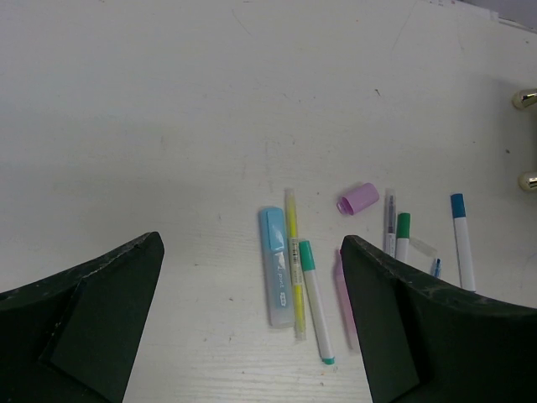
Question: Left or right of the gripper: the teal cap seen at [306, 256]?
Answer: right

Question: how much further does the gripper need to advance to be level with the yellow pen
In centimetres, please.
Answer: 7.1

Question: how much left or right till im lined up with the yellow pen
In centimetres, please.
Answer: 4.0 right

Question: If the gripper moves 3.8 centimetres in the direction it points, is it still short of the teal cap seen at [306, 256], or not? True or false?
Answer: True.

